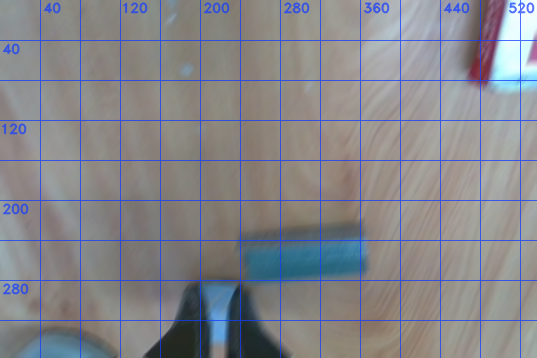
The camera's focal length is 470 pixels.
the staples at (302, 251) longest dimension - 3.5 cm
